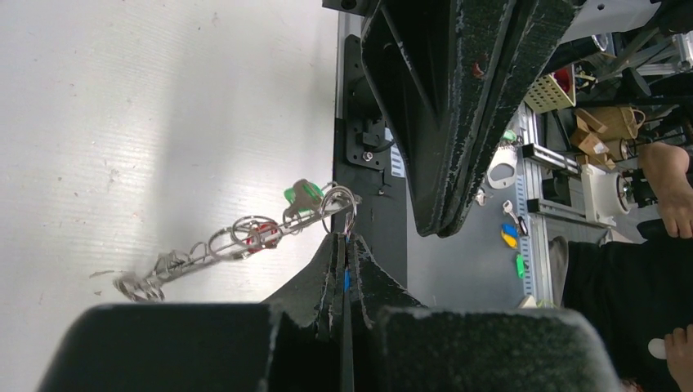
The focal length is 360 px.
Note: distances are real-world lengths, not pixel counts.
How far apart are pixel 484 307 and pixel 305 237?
377 mm

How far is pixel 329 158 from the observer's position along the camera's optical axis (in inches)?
18.42

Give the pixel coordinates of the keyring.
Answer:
(246,233)

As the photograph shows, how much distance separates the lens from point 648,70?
114.28 inches

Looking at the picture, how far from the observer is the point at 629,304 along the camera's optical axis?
0.883m

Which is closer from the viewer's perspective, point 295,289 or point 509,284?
point 295,289

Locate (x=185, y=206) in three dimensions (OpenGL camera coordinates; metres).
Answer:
(-0.165, -0.007, -0.350)

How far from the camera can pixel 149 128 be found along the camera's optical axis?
0.342m

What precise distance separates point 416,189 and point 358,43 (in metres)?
0.461

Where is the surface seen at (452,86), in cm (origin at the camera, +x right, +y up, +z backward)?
(2.9, 3.2, -10.1)

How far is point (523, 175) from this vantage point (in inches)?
30.75

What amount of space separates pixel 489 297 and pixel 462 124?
0.608m

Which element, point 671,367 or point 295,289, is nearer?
point 295,289

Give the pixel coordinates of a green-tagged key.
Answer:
(301,193)

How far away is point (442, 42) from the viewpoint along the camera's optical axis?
110 mm

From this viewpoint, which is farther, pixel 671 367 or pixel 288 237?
pixel 671 367

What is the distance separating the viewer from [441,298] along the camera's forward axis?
1.832 ft

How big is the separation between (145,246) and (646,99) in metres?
3.479

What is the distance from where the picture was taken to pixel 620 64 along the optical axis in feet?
9.668
